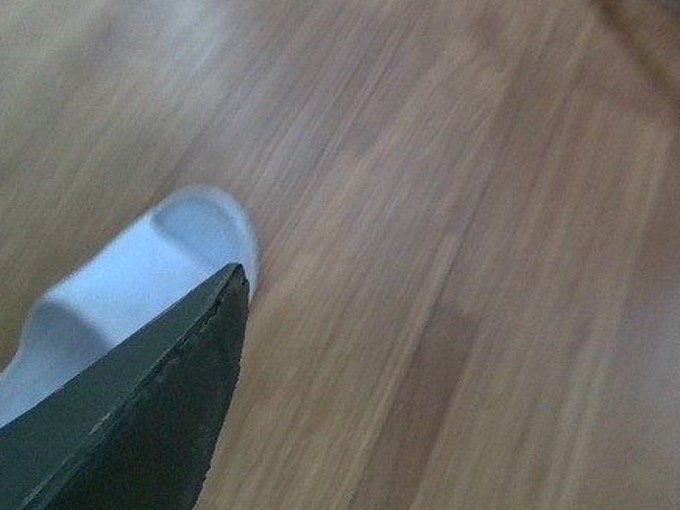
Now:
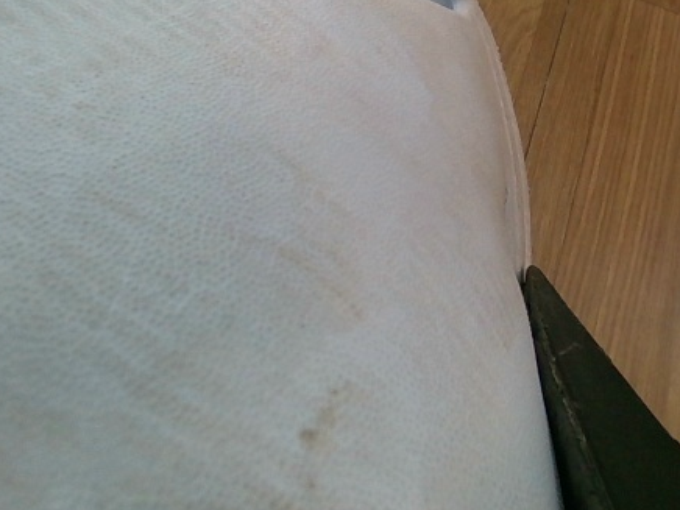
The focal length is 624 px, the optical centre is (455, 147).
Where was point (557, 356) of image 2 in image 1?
on the gripper
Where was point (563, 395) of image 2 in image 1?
on the gripper
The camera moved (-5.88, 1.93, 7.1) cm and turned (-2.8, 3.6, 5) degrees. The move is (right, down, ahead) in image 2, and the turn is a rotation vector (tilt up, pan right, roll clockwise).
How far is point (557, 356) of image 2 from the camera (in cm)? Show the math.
Same point in image 1: it moves with the camera, so can't triangulate
Depth ≈ 7.3 cm
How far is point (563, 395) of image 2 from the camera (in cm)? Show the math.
Same point in image 1: it moves with the camera, so can't triangulate
Depth ≈ 6.8 cm
